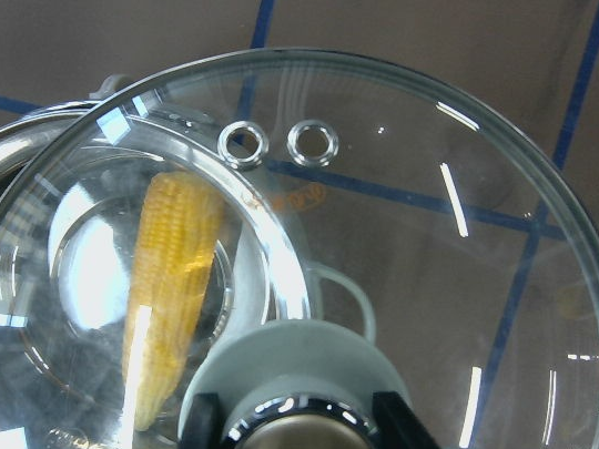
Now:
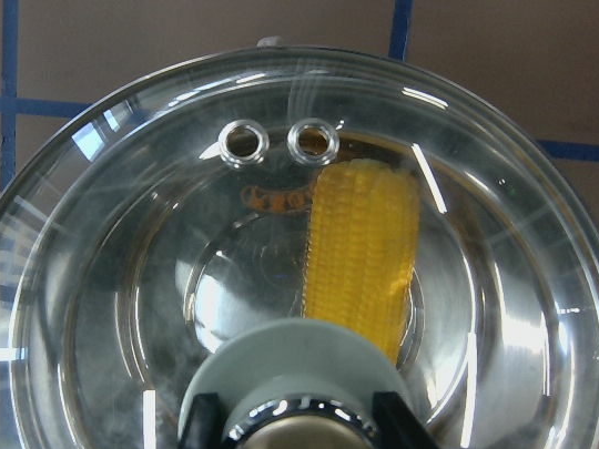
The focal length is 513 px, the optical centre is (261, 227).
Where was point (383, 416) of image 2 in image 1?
on the gripper
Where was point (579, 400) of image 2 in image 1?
hidden
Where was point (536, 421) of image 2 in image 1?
hidden
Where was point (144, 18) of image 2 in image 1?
[53, 37]
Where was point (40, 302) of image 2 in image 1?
out of view
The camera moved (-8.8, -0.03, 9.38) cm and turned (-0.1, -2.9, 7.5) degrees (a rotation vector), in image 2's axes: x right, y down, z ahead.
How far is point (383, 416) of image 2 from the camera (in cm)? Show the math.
Same point in image 1: it moves with the camera, so can't triangulate
Depth ≈ 14.2 cm
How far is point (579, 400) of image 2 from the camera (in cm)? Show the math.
Same point in image 1: hidden, so can't triangulate
Depth ≈ 19.8 cm
